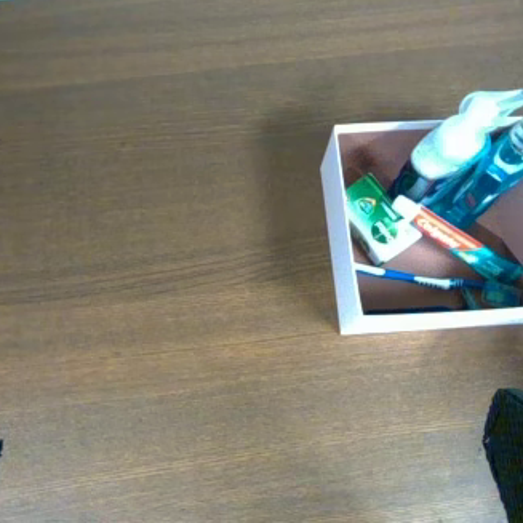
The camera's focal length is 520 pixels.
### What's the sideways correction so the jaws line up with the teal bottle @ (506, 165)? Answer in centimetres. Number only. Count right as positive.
+22.2

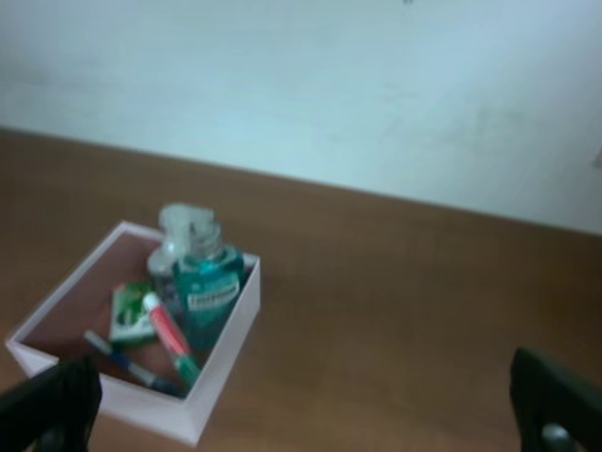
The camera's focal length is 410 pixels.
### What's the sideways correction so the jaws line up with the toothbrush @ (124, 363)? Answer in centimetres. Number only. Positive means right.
-19.9

